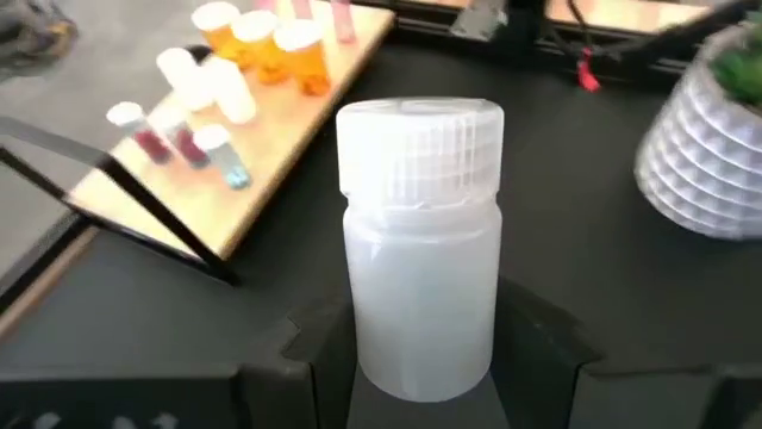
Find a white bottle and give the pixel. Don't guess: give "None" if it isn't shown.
(419, 243)
